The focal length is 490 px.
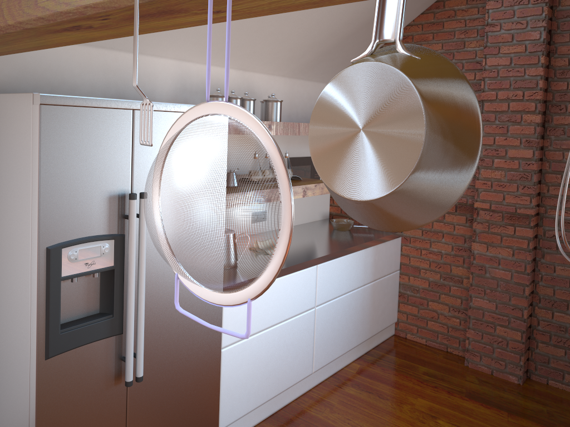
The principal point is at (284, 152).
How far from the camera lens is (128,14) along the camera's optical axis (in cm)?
88

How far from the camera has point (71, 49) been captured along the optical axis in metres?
2.51

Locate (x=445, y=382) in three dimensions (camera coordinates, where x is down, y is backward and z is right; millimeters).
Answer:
(1557, -3300, 1078)

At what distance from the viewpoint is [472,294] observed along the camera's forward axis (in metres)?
3.51

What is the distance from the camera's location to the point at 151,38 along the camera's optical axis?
274cm

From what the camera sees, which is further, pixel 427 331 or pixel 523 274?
pixel 427 331

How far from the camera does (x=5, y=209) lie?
190 centimetres

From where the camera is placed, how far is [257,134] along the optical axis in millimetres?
597

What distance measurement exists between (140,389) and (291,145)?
225 cm

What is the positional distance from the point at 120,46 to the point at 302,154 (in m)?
1.84

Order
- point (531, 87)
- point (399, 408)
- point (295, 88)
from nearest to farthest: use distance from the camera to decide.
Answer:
point (399, 408)
point (531, 87)
point (295, 88)

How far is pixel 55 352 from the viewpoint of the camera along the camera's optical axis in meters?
1.79

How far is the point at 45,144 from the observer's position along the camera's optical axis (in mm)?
1729

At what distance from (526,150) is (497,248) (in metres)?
0.70

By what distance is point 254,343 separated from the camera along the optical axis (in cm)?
267

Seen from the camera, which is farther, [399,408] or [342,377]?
[342,377]

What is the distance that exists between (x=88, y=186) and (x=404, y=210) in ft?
5.42

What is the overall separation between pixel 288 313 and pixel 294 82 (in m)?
1.84

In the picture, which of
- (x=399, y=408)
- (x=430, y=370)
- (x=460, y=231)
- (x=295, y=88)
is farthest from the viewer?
(x=295, y=88)

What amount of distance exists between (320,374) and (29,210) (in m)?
2.25

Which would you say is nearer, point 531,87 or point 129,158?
point 129,158

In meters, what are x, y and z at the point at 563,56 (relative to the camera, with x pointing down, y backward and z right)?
(-0.63, -3.24, 1.84)

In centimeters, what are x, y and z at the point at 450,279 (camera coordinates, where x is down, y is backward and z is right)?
(98, -375, 126)
